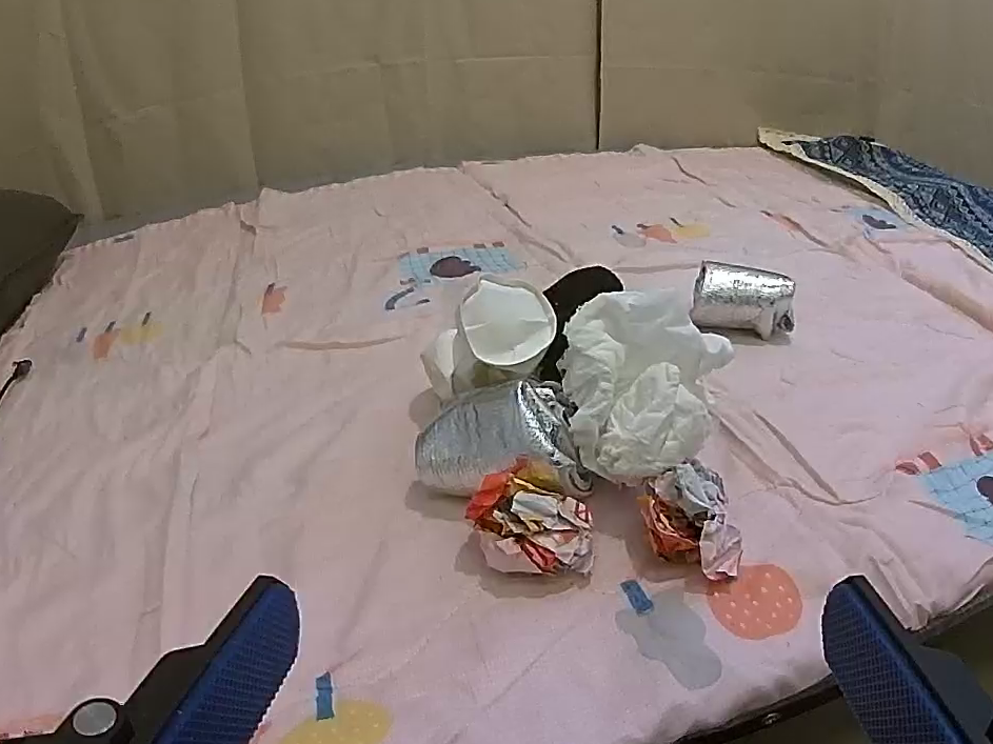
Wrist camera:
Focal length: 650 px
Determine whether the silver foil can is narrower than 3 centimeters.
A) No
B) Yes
A)

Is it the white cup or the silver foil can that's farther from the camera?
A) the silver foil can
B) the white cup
A)

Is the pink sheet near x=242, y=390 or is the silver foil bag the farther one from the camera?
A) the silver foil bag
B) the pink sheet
B)

